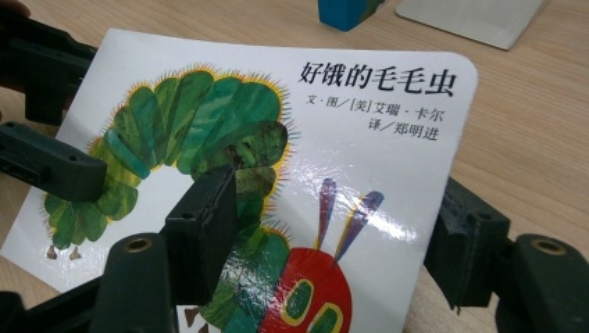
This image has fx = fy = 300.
Prompt: Which lies at a shorter distance from the camera: pixel 138,143 or pixel 446,68?
Response: pixel 446,68

Prompt: What's the depth to pixel 89,249 (inches)? Digits only.
Response: 5.1

Prompt: which is nearer, pixel 366,297 or pixel 549,232
Response: pixel 366,297

Prompt: Estimate depth: pixel 85,181. [inches] Digits only.
Response: 4.9

Prompt: Work out how far pixel 85,218 is from the camera's viewpoint. [inches] Digits only.
Response: 5.3

Prompt: What's the as-the-crow-flies distance from pixel 89,249 to pixel 85,181 (inches)? Digits only.
Response: 1.2

